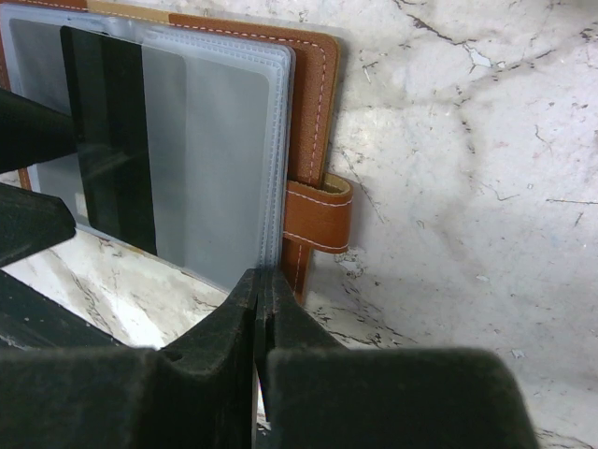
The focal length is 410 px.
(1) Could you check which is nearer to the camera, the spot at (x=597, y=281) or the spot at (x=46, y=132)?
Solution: the spot at (x=597, y=281)
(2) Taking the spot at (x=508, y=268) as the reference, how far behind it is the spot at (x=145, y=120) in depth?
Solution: 2.2 cm
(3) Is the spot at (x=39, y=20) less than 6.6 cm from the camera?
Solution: no
